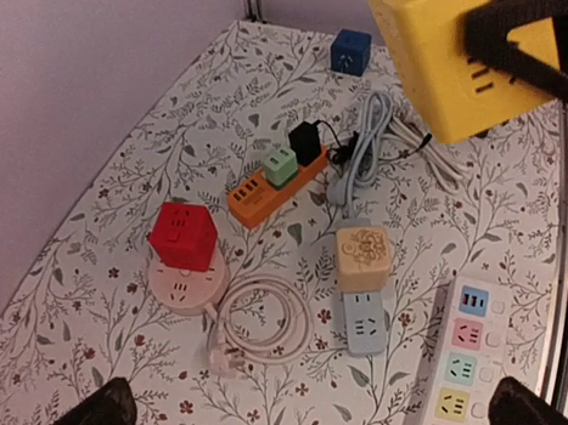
[request] If the robot turns its camera a little to the right, does the red plug cube seen at (184,238) move toward the middle of the view?
(1) yes
(2) no
[reply] (2) no
[request] Someone facing the camera is told to glance toward the red plug cube seen at (184,238). With 12 o'clock straight ahead, should they glance nearer 3 o'clock or 9 o'clock?
(1) 9 o'clock
(2) 3 o'clock
[reply] (2) 3 o'clock
